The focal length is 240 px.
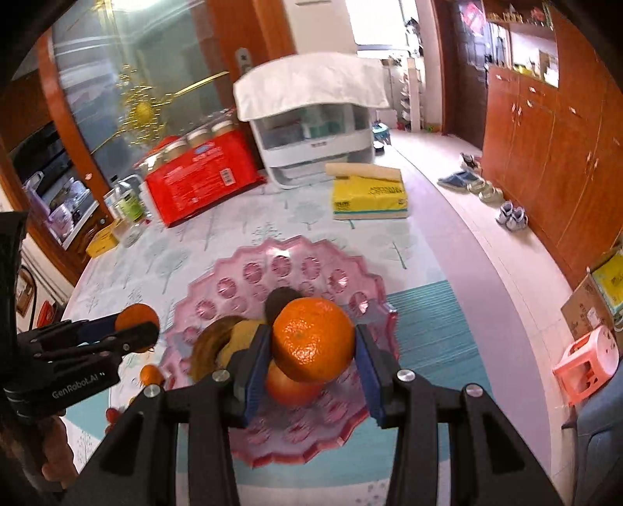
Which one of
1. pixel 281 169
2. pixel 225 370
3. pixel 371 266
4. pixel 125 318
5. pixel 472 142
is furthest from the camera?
pixel 472 142

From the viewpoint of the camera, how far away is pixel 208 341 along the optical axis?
0.831ft

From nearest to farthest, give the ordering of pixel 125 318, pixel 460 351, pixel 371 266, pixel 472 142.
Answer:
1. pixel 125 318
2. pixel 460 351
3. pixel 371 266
4. pixel 472 142

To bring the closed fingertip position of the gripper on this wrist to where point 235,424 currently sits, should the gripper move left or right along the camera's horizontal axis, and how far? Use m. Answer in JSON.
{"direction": "left", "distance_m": 0.026}

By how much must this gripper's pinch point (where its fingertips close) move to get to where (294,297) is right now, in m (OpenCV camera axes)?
(-0.022, -0.002, 0.146)

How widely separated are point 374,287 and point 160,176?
565 millimetres

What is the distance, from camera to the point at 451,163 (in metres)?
1.87

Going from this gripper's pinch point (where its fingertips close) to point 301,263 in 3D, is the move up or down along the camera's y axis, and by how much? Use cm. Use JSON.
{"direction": "up", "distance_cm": 4.2}

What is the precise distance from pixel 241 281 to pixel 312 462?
25.4 cm

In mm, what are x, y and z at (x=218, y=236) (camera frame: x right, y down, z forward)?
(-202, -68, 483)

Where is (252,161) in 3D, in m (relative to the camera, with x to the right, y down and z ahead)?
(-0.155, -0.275, 0.559)

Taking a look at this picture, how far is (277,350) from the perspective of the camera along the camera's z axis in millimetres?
106

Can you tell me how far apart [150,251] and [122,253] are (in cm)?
16.3

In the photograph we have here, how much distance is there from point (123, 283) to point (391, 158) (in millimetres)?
766

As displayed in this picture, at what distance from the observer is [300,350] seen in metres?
0.10

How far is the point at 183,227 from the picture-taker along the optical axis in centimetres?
54.9

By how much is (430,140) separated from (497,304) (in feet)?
9.24

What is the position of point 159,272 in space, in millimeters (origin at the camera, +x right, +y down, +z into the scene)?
(-340, 10, 453)

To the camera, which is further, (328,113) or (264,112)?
(328,113)

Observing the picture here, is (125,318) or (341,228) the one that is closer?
(125,318)

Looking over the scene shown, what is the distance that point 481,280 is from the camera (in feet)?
0.95

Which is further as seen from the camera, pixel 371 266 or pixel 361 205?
pixel 361 205

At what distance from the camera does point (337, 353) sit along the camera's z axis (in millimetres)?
102

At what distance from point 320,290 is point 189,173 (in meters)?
0.45

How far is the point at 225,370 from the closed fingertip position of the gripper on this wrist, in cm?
6.2

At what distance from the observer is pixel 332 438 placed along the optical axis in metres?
0.16

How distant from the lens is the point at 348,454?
19.3cm
